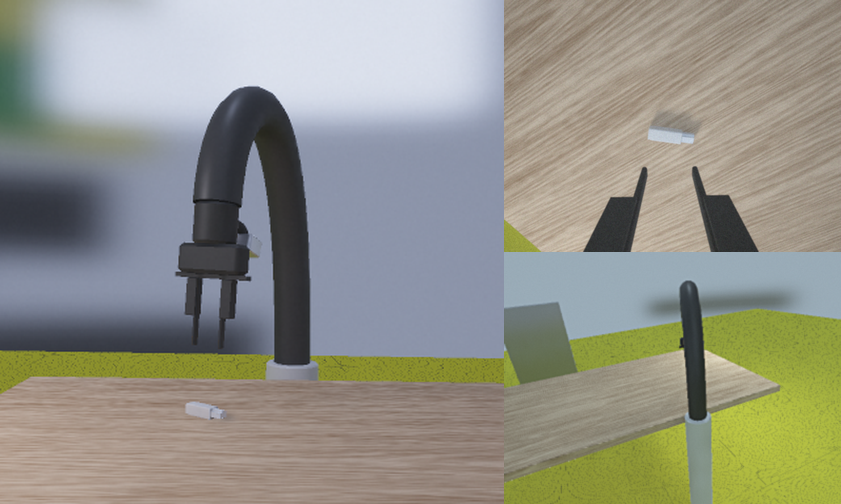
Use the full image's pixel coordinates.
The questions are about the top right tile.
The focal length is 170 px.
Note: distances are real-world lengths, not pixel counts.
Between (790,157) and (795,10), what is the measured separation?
172 millimetres

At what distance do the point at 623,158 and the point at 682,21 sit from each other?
17.8cm

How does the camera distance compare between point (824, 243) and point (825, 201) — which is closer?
point (825, 201)

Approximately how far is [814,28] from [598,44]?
0.231 m

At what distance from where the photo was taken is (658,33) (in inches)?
6.99

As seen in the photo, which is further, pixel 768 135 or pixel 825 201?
pixel 825 201

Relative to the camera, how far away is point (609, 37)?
7.05 inches

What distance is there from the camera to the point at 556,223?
25.8cm

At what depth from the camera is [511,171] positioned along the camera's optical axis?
230mm

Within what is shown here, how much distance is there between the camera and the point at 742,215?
0.252 meters

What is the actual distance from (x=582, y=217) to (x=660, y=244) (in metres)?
0.129

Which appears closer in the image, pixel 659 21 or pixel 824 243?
pixel 659 21

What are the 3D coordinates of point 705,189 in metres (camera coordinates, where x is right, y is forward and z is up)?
(0.048, 0.238, -0.091)

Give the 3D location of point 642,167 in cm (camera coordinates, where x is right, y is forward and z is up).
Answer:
(-4.2, 22.7, -5.7)

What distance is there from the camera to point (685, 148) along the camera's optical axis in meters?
0.219

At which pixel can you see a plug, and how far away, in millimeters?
(669, 135), 198 millimeters

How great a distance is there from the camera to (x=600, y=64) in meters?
0.187

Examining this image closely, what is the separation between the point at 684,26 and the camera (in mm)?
175
